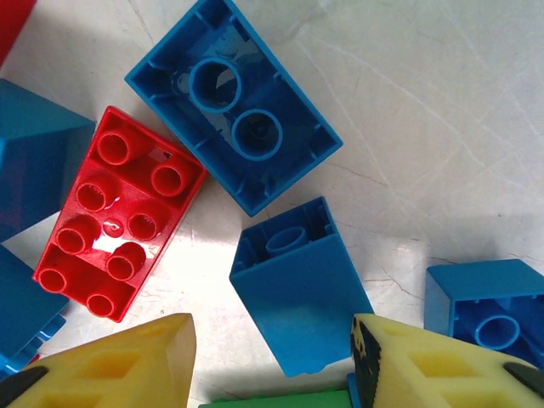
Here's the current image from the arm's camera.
(1) How broad is the red brick @ (119, 222)?
A. 5 cm
B. 1 cm
C. 2 cm
D. 3 cm
Solution: D. 3 cm
(2) If I drew a straight line from the upturned blue brick @ (235, 102) to the red brick @ (119, 222), how long would it be?
A. 19 cm
B. 5 cm
C. 10 cm
D. 2 cm
Solution: B. 5 cm
(3) how far away is the upturned blue brick @ (235, 102) from the camera in this shot
A. 22 cm
B. 14 cm
C. 8 cm
Solution: C. 8 cm
